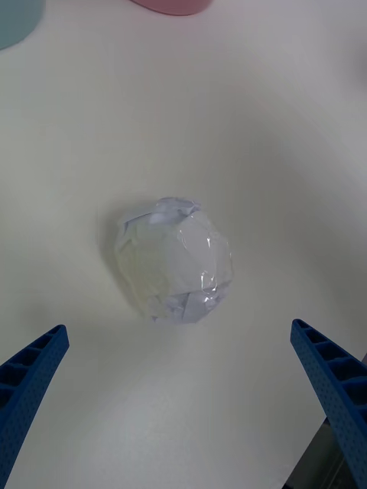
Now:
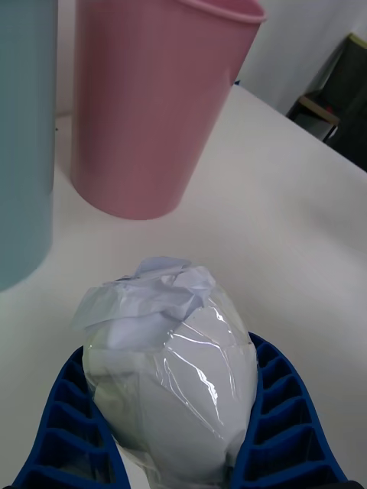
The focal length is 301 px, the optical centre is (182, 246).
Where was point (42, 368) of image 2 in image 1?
[31, 159]
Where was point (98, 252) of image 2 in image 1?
[102, 49]
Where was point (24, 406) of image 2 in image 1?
[12, 190]
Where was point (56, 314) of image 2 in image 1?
[48, 107]
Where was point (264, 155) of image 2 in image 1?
out of view
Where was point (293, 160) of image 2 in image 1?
out of view
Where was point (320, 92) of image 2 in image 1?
out of view
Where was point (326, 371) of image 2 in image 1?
[325, 231]
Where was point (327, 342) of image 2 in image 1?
[334, 206]
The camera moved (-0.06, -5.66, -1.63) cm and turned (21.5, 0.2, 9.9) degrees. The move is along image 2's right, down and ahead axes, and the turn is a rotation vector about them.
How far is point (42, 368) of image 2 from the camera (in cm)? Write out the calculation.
In image 1: (31, 159)
Lens distortion: small
With the camera's turn undone = (31, 159) rotated by (-21.5, -0.2, -9.9) degrees = (30, 300)
Parallax in y = 300 - 368 = -68 px
Pixels from centre = 300 - 246 = 54 px
Depth = (focal length * move down - pixels from centre * move ahead) / parallax = (301 * (-5.66) - 54 * (-1.63)) / (-68) = (-1703.66 - (-88.02)) / (-68) = -1615.64 / (-68) = 23.8 cm
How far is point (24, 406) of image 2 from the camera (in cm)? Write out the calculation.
In image 1: (12, 190)
Lens distortion: small
With the camera's turn undone = (12, 190) rotated by (-21.5, -0.2, -9.9) degrees = (10, 335)
Parallax in y = 335 - 406 = -71 px
Pixels from centre = 335 - 246 = 89 px
Depth = (focal length * move down - pixels from centre * move ahead) / parallax = (301 * (-5.66) - 89 * (-1.63)) / (-71) = (-1703.66 - (-145.07)) / (-71) = -1558.59 / (-71) = 22.0 cm
